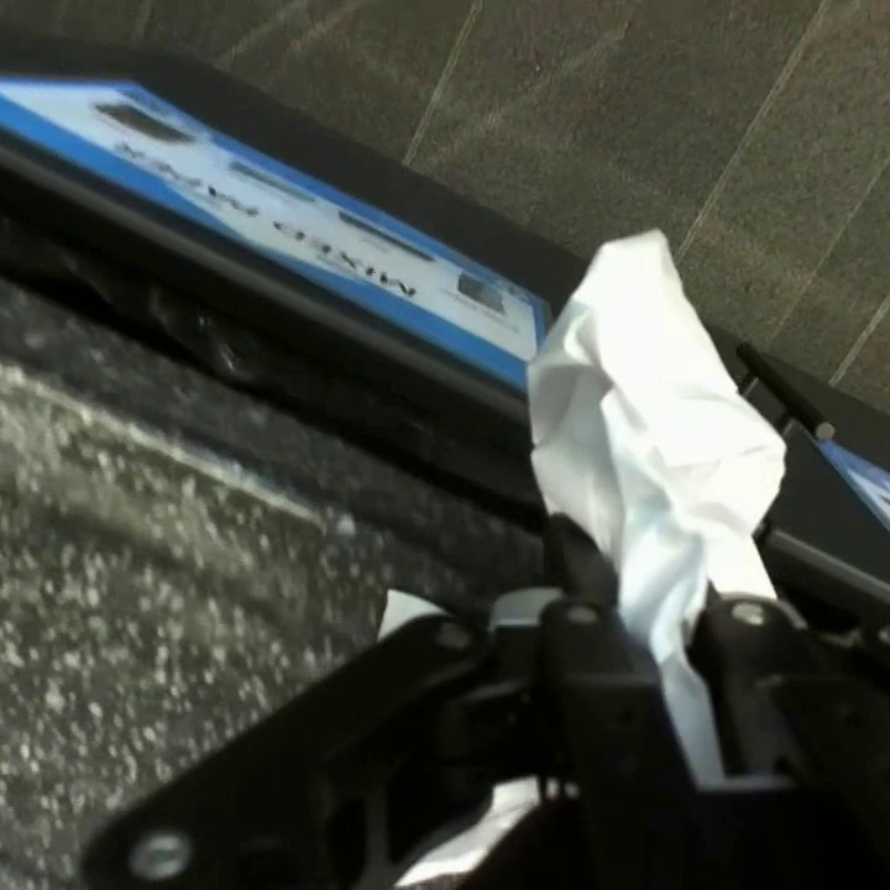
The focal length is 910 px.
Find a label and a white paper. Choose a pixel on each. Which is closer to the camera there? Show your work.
Label: at (101, 121), depth: about 42.9 cm
White paper: at (656, 449), depth: about 14.6 cm
Comparison: 14.6 < 42.9
Answer: white paper
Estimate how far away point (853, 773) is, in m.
0.089
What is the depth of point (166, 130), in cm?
48.1
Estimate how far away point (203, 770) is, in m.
0.094
